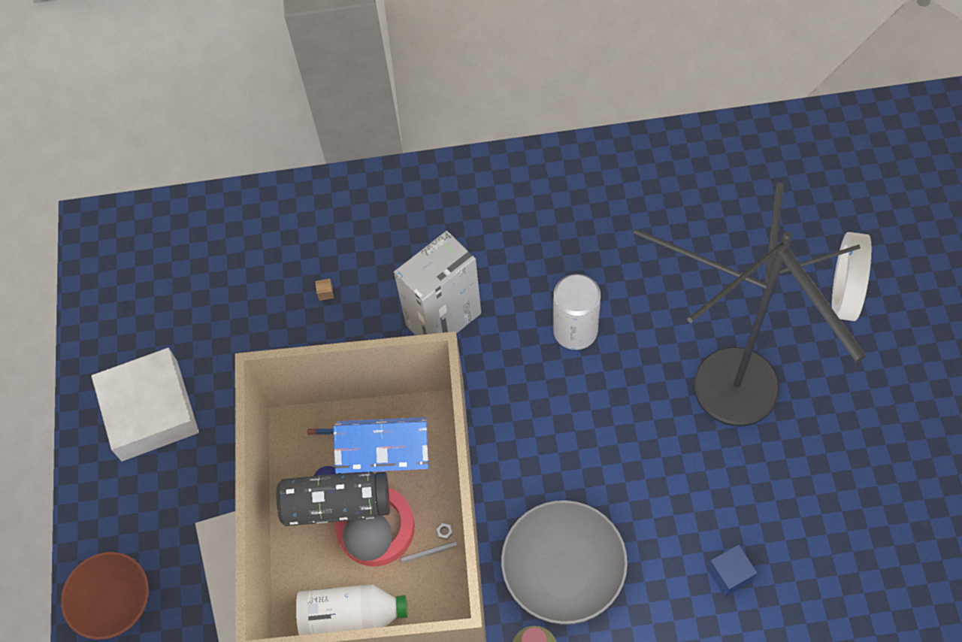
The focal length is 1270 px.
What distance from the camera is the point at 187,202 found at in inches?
79.74

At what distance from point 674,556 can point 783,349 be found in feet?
1.18

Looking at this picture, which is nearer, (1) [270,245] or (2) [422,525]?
(2) [422,525]

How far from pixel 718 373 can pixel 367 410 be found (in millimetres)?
514

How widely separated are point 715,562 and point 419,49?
1982 mm

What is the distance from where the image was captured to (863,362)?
184.9 centimetres

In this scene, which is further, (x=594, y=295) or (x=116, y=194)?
(x=116, y=194)

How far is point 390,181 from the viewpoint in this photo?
6.644 feet

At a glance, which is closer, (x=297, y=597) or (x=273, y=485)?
(x=297, y=597)

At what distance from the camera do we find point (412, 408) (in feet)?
6.06

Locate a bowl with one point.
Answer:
[564,562]

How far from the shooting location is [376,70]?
283.8 cm

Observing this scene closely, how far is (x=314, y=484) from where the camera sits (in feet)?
5.44

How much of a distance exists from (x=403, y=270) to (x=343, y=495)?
324 mm

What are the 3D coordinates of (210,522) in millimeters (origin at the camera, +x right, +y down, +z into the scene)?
(-383, 285, 1787)

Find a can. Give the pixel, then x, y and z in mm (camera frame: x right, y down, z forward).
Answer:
(576, 311), at (133, -13, 1771)

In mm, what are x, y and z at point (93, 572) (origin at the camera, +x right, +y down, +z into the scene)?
(-534, 347, 1744)

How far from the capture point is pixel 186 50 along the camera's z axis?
3.35 meters

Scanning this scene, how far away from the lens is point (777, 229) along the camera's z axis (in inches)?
62.41
